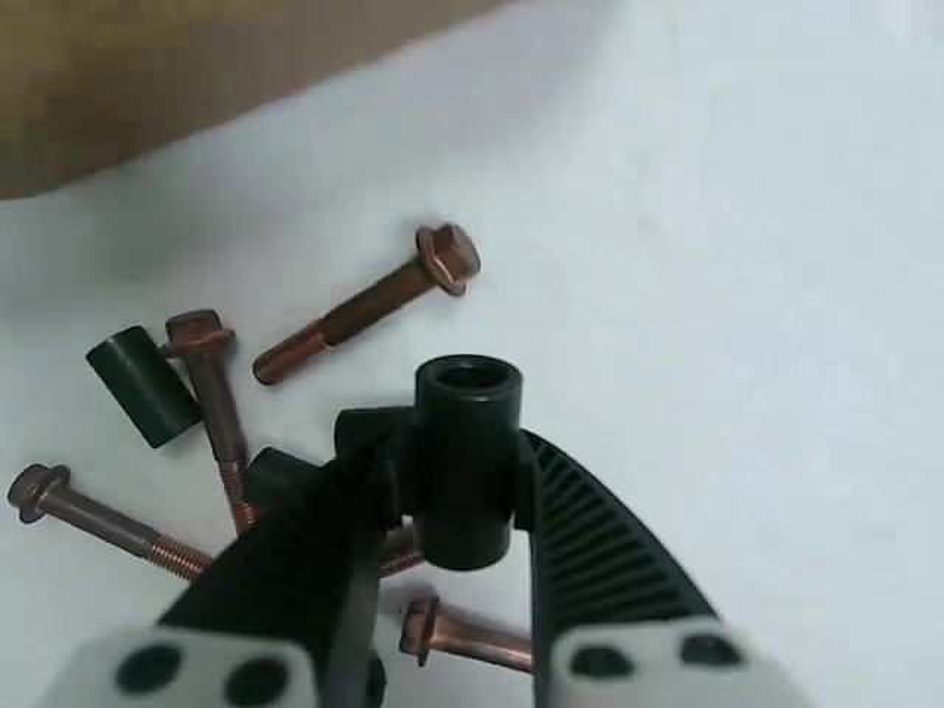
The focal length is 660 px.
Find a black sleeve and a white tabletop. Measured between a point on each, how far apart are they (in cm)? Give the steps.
Black sleeve: pixel (469, 444), depth: about 12.5 cm
White tabletop: pixel (767, 221), depth: about 16.2 cm
Offset across the image: about 8.7 cm
Depth offset = 16.2 - 12.5 = 3.7 cm
Distance = sqrt(offset across the image^2 + depth offset^2) = sqrt(8.7^2 + 3.7^2) = 9.5 cm
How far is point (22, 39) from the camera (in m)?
0.11
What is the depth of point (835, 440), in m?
0.17
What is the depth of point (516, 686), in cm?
20.8
